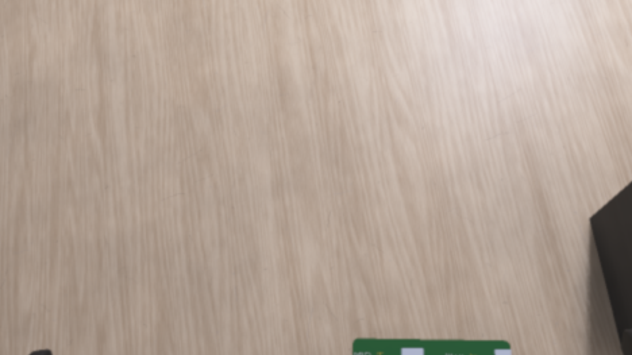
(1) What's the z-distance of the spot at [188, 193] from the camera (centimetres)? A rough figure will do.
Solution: about 39 cm
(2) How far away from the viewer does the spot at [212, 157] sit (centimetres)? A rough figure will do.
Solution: about 40 cm
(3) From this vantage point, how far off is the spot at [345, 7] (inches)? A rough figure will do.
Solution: about 16 in
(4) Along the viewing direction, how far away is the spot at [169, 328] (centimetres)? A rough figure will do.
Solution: about 37 cm
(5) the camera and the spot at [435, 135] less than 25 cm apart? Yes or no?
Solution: no
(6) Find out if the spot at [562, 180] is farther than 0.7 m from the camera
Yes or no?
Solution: no
